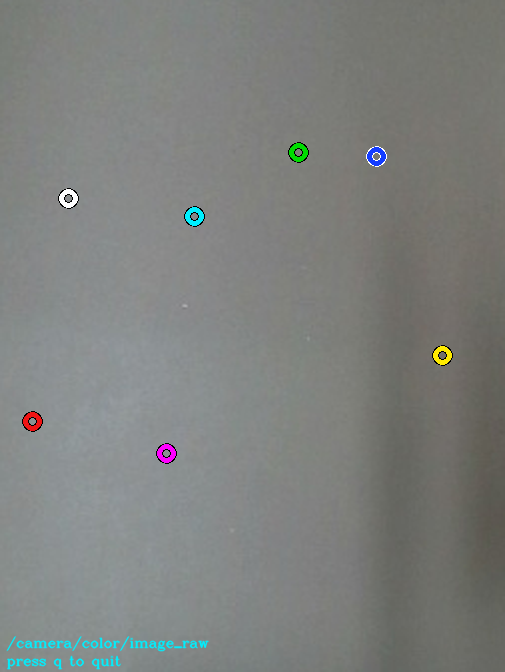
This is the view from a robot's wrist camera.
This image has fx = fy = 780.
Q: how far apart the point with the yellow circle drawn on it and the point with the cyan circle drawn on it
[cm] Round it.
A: They're about 21 centimetres apart.
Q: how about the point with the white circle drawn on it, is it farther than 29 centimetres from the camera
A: Yes.
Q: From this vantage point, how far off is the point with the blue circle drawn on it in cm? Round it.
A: Its depth is about 60 centimetres.
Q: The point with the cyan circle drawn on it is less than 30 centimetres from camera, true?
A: No.
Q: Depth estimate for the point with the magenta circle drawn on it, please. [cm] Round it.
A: About 56 centimetres.
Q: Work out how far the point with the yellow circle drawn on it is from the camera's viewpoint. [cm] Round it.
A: That's 57 centimetres.
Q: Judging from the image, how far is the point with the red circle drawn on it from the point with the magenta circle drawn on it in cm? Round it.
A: Just about 10 centimetres.
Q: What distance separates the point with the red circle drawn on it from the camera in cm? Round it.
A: That's 55 centimetres.
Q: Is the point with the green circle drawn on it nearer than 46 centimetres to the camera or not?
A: No.
